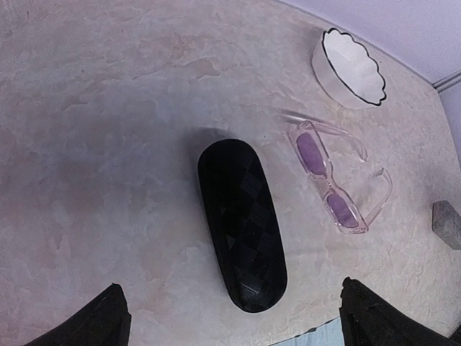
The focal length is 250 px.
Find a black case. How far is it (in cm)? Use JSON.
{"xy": [238, 200], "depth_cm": 21.6}
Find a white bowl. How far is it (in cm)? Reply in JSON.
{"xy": [346, 72], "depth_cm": 37.5}
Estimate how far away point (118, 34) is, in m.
0.247
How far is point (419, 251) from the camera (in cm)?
35.8
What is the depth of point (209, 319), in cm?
21.0
